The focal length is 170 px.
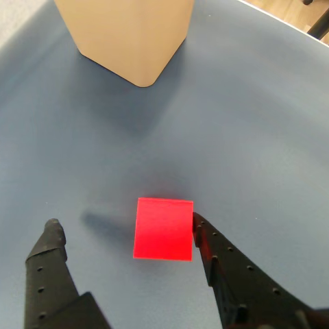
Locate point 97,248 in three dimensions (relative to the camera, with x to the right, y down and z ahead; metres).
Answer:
(-0.053, 0.067, 0.133)

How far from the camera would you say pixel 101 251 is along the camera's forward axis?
133 millimetres

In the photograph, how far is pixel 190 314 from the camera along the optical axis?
13.0 centimetres

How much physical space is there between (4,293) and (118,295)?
3.51 inches

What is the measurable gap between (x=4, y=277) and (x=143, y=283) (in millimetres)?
110

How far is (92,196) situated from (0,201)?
0.247 ft

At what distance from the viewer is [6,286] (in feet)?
0.411

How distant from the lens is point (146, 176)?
0.143 metres

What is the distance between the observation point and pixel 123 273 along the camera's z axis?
13.1 cm

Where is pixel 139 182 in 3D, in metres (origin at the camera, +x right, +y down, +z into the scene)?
(-0.021, 0.016, 0.142)

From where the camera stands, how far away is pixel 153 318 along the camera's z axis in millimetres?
129

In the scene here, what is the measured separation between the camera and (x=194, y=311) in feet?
0.429

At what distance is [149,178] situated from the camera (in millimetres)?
143

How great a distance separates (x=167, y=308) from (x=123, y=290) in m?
0.036
